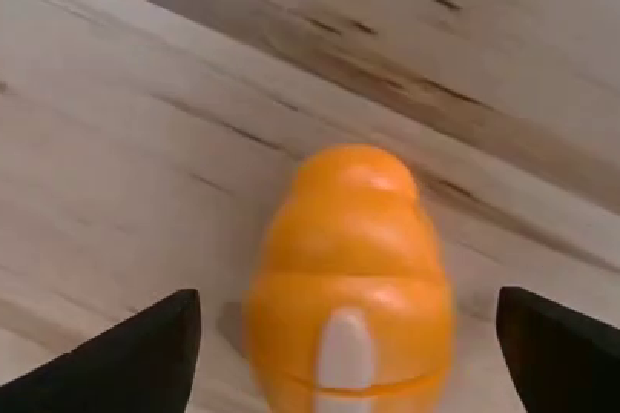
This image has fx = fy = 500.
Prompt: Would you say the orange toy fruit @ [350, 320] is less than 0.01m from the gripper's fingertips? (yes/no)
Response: No.

